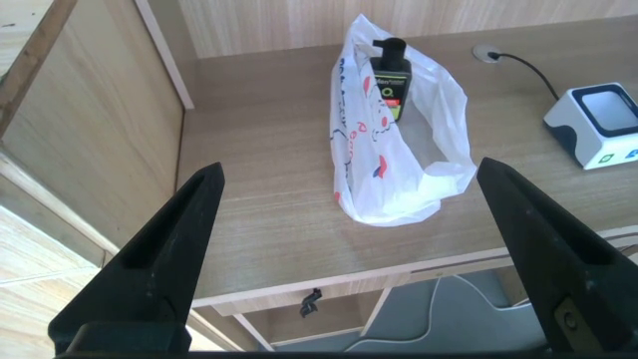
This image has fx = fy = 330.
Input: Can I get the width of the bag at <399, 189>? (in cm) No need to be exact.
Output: 20 cm wide.
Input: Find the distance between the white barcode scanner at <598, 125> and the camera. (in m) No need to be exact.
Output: 0.45 m, roughly.
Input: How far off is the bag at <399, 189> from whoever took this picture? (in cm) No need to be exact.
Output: 32 cm, roughly.
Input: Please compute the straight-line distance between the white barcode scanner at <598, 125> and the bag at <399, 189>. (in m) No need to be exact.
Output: approx 0.35 m
